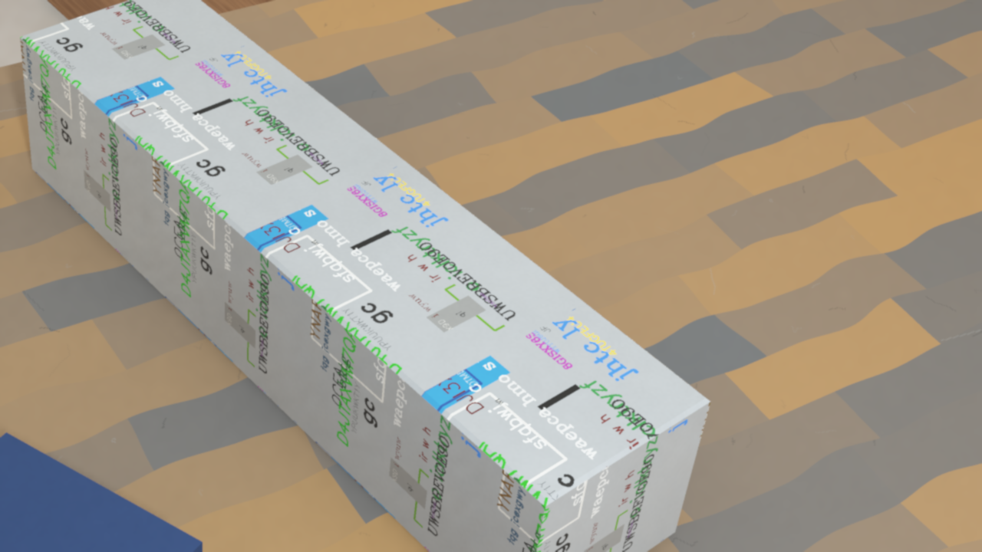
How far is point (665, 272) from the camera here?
16.18 inches

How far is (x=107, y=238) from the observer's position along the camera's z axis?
0.396m

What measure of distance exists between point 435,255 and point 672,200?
0.354 ft

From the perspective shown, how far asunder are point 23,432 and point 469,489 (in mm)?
100

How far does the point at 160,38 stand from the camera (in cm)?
39.3

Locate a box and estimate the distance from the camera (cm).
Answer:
(358, 290), 33.4 cm

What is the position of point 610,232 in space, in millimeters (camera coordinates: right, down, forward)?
(30, -11, 421)

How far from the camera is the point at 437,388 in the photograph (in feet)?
1.034

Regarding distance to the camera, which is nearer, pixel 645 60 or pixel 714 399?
pixel 714 399

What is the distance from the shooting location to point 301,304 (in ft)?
1.101

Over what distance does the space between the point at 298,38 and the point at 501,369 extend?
7.17 inches

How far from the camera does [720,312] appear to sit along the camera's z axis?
15.82 inches

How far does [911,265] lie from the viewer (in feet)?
1.389

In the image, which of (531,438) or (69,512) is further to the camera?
(531,438)

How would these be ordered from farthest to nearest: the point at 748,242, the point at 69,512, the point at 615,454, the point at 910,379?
1. the point at 748,242
2. the point at 910,379
3. the point at 615,454
4. the point at 69,512

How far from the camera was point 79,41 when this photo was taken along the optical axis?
38.9 cm

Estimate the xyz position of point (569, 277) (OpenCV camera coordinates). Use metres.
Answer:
(0.019, 0.000, 0.406)

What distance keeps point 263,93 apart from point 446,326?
0.085m
